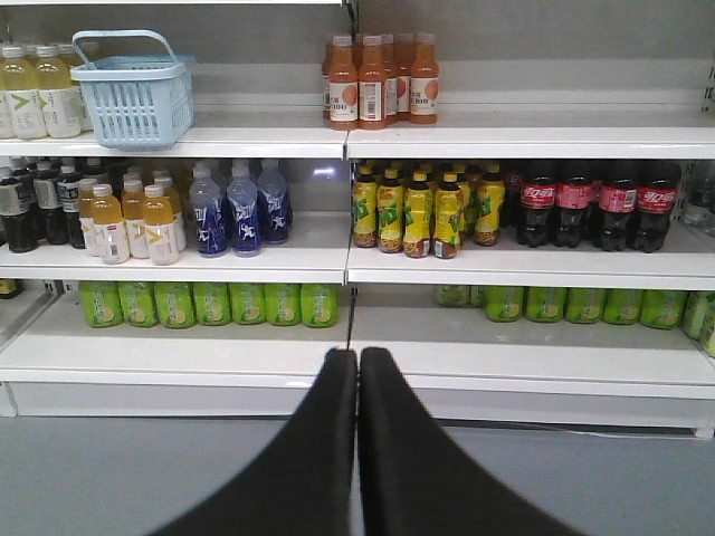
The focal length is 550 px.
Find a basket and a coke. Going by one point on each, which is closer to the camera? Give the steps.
Basket: at (137, 95), depth ≈ 106.3 cm
Coke: at (540, 184), depth ≈ 130.0 cm
Comparison: 106.3 < 130.0
Answer: basket
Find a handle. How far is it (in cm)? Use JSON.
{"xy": [85, 34], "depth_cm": 102.9}
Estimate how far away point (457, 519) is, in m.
0.060
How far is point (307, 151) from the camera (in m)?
1.156
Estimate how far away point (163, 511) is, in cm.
115.6
